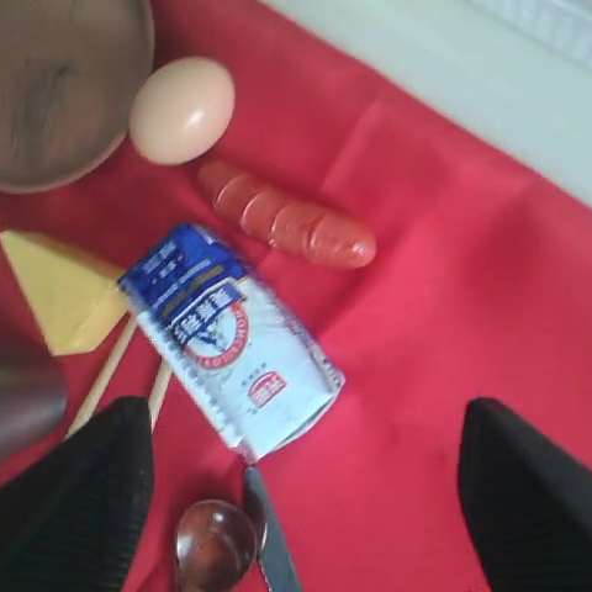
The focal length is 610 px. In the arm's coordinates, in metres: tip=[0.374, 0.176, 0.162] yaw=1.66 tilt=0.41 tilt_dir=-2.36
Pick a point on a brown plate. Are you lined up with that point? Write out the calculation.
Brown plate: at (25, 85)
Spot straight below the gripper: (396, 328)
Gap right in the image ≈ -0.205 m
Gap up in the image ≈ 0.121 m
Image right, in the arm's axes = (cos(yaw), sin(yaw)) = (cos(1.66), sin(1.66)) = (-0.089, 0.996)
Image up, in the arm's axes = (-sin(yaw), cos(yaw)) = (-0.996, -0.089)
Move = gap right · image right + gap up · image up = -0.205 · (-0.089, 0.996) + 0.121 · (-0.996, -0.089) = (-0.102, -0.215) m
Goal = tip + move = (0.374, 0.176) + (-0.102, -0.215) = (0.272, -0.039) m
Length of the move = √((-0.102)² + (-0.215)²) = 0.238 m
Lined up (within 0.02 m)? 0.238 ≥ 0.02, so no
